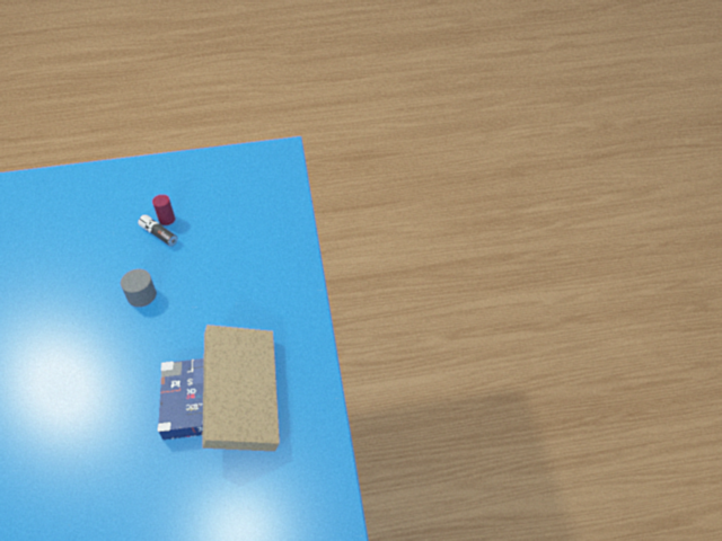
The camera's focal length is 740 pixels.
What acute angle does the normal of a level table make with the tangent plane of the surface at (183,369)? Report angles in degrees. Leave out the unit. 90
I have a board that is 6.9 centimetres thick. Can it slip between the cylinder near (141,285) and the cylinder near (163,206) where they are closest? Yes.
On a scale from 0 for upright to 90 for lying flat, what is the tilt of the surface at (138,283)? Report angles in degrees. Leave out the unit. 89
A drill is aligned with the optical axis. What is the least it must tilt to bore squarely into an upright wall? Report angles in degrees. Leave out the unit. 50
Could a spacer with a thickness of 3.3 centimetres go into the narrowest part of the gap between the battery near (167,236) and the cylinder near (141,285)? Yes.
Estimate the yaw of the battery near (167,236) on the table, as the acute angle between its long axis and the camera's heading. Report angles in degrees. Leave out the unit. 49
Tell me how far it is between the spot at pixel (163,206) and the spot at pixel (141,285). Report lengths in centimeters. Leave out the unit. 13.9
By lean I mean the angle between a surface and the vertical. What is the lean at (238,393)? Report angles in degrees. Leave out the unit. 69
